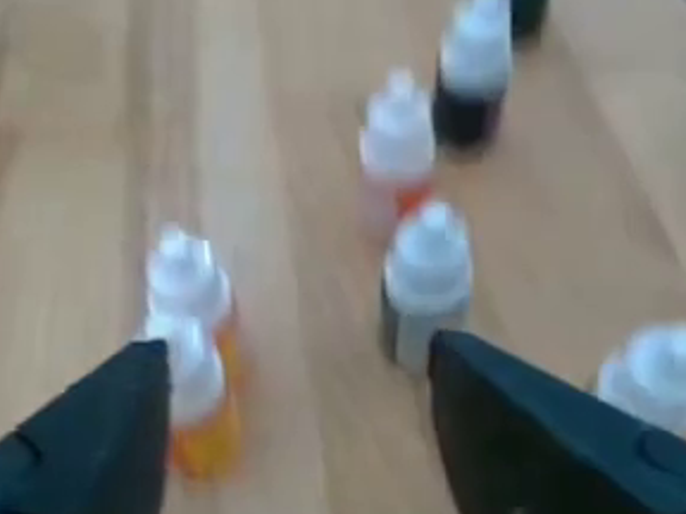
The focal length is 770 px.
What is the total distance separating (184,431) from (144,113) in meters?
0.122

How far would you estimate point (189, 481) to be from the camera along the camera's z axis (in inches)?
6.86

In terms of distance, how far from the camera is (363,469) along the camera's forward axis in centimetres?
17.7

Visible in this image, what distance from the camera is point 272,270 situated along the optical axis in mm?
207

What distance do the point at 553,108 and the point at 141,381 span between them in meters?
0.185

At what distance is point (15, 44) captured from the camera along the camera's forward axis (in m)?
0.261

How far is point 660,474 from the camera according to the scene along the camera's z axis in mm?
71

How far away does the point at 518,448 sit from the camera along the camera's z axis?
0.281ft

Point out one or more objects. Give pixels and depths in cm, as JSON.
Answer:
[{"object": "orange bottle", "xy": [196, 396], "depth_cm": 14.9}]

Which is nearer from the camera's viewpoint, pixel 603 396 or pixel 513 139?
pixel 603 396

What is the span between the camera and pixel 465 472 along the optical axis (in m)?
0.099

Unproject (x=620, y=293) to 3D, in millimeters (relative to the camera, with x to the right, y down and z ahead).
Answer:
(67, 9, 204)

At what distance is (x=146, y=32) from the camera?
264 mm

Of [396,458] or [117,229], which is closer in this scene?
[396,458]

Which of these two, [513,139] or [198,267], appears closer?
[198,267]

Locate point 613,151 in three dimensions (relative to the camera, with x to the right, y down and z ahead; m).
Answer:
(0.075, -0.030, 0.231)

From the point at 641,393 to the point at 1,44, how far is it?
0.767 ft

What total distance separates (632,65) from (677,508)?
0.690 feet
